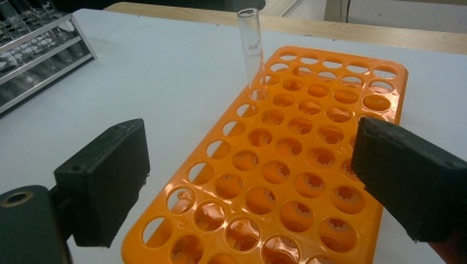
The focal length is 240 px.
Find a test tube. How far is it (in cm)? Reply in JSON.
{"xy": [247, 14], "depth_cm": 16.6}
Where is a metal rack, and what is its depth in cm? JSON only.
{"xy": [23, 79], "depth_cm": 33.1}
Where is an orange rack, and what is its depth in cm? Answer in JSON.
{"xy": [263, 200], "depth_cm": 14.5}
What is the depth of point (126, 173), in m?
0.077
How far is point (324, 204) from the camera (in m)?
0.136
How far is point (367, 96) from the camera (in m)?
0.192
